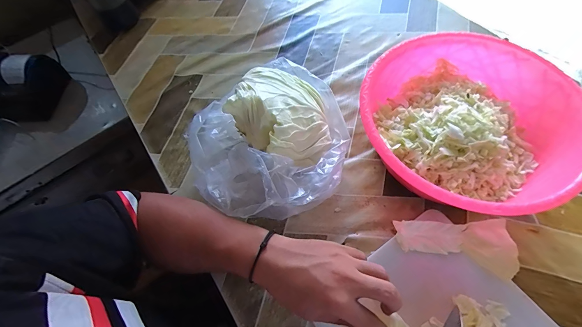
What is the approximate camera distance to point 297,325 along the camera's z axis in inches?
11.96

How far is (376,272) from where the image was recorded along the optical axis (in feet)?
0.856

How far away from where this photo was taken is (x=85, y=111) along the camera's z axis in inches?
26.18

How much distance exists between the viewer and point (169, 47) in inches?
20.14

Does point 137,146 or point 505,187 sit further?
point 137,146

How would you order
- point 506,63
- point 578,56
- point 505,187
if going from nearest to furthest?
1. point 505,187
2. point 506,63
3. point 578,56

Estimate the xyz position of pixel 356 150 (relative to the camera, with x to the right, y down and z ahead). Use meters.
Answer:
(0.093, -0.019, 0.404)

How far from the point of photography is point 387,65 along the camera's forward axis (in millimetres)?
371

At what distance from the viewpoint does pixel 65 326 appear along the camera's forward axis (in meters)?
0.177

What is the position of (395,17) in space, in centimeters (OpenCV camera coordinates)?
(19.3, -27.1, 52.3)

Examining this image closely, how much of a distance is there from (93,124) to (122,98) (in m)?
0.278

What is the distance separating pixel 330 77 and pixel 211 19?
266 millimetres

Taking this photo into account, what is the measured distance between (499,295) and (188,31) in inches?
23.92

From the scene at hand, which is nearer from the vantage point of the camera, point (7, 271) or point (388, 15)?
point (7, 271)

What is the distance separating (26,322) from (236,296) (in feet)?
0.625

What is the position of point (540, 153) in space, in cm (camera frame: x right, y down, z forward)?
(30.2, -1.2, 34.1)

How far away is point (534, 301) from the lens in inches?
11.82

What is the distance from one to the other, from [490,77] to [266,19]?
15.34 inches

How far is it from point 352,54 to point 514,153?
0.283 meters

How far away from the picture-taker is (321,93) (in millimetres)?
404

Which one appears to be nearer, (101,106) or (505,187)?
(505,187)

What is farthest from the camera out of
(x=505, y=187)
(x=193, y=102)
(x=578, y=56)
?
(x=578, y=56)

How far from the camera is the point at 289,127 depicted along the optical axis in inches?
12.73
